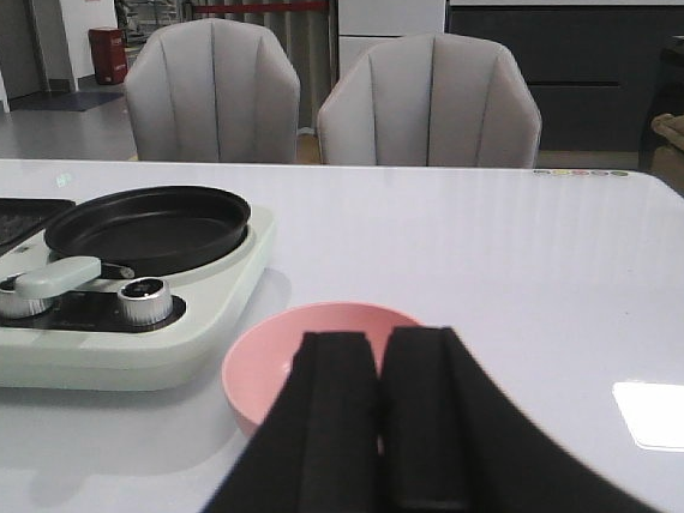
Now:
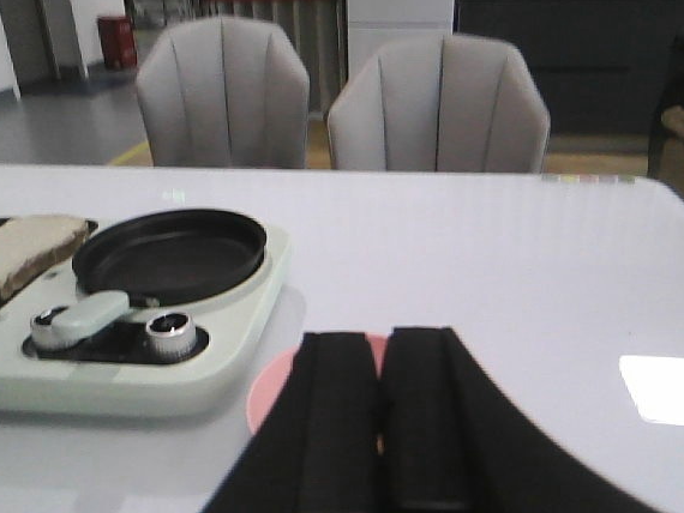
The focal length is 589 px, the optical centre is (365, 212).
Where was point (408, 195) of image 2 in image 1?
[398, 186]
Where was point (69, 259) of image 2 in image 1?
[42, 231]
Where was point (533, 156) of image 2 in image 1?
[525, 156]
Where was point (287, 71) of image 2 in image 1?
[277, 73]
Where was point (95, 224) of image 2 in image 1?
[73, 203]
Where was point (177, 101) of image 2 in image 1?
[165, 104]
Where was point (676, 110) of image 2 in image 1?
[665, 117]
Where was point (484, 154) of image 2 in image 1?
[475, 156]
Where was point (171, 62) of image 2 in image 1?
[160, 64]
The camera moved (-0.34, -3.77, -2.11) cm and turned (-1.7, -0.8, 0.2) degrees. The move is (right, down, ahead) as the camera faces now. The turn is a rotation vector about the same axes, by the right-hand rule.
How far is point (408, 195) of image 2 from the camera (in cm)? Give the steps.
Same point in image 1: (398, 186)
Lens distortion: small
With the camera's turn undone = (398, 186) rotated by (1.7, 0.8, -0.2) degrees = (406, 168)
Disparity in y = 168 − 195 = -27 px
Pixels from centre = 168 − 212 = -44 px
Depth = (focal length × move down − pixels from centre × move ahead) ÷ disparity = (589 × (-3.77) − (-44) × (-2.11)) ÷ (-27) = (-2220.53 − 92.84) ÷ (-27) = -2313.37 ÷ (-27) = 85.7 cm
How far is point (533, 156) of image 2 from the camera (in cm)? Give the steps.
Same point in image 1: (525, 156)
Lens distortion: small
With the camera's turn undone = (525, 156) rotated by (1.7, 0.8, -0.2) degrees = (534, 137)
Disparity in y = 137 − 156 = -19 px
Pixels from centre = 137 − 212 = -75 px
Depth = (focal length × move down − pixels from centre × move ahead) ÷ disparity = (589 × (-3.77) − (-75) × (-2.11)) ÷ (-19) = (-2220.53 − 158.25) ÷ (-19) = -2378.78 ÷ (-19) = 125.2 cm
